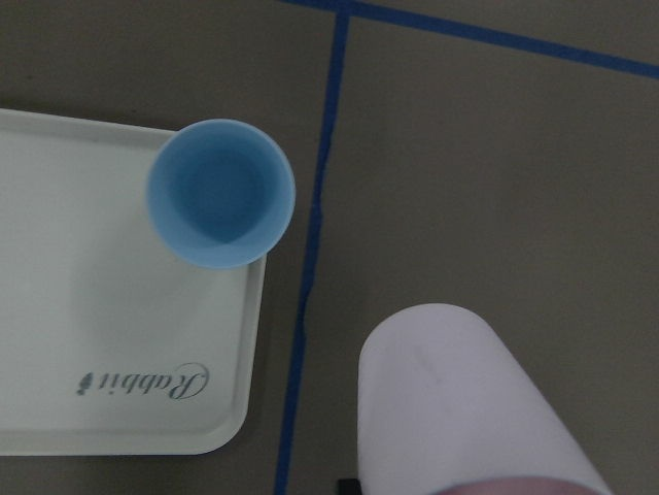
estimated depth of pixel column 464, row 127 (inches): 14
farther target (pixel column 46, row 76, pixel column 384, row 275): pixel column 384, row 275
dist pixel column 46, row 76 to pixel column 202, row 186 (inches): 5
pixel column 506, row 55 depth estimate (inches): 14
